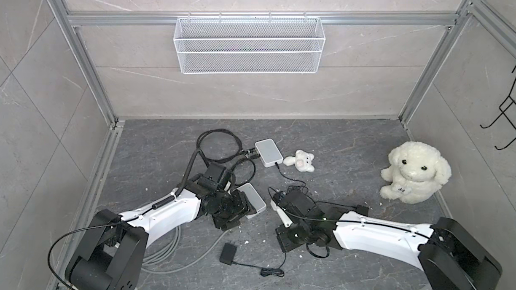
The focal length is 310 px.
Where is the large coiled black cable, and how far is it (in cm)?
(208, 132), 117.3 cm
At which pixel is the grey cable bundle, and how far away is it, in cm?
(178, 233), 91.3 cm
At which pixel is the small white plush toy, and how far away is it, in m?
(302, 160), 1.052 m
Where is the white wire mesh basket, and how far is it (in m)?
(272, 48), 0.962 m
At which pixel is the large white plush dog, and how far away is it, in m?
(415, 173), 0.869 m
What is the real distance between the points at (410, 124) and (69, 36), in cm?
130.1
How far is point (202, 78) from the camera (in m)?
1.13
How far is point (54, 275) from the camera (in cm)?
46.4
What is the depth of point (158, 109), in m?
1.24
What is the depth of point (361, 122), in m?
1.24
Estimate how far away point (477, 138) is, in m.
0.92
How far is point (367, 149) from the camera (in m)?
1.15
